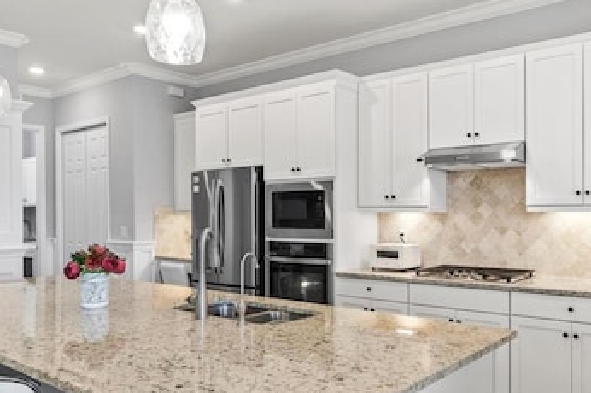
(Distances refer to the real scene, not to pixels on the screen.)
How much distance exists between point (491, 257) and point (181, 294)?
7.21ft

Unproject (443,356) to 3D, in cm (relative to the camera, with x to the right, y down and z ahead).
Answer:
(47, 50, 166)

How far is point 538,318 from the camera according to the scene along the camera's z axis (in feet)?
10.2

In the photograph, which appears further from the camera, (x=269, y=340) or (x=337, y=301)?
(x=337, y=301)

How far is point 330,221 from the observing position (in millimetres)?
4185

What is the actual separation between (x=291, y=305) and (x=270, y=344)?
0.80m

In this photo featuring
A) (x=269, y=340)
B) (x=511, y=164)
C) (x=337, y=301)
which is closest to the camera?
(x=269, y=340)

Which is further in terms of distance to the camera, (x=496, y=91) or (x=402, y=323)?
(x=496, y=91)

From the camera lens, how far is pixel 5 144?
4990mm

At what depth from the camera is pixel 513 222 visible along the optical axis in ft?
12.4

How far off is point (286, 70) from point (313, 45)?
0.49 meters

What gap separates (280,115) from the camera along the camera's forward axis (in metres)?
4.63

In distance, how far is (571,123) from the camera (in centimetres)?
322

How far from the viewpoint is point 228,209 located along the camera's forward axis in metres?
4.96

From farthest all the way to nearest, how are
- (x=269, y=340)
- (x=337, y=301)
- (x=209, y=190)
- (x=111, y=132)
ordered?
1. (x=111, y=132)
2. (x=209, y=190)
3. (x=337, y=301)
4. (x=269, y=340)

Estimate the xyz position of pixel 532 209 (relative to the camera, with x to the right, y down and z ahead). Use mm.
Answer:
(1541, 83, 3383)

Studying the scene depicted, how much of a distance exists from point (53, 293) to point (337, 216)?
1.94 metres

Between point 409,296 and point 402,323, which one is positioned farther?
point 409,296

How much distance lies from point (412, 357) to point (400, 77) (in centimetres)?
284

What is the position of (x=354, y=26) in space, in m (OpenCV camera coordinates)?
(0.49, -1.37, 4.45)

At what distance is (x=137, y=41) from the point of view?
506 cm

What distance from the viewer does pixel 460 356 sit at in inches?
65.0

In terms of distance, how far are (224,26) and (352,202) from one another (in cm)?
175
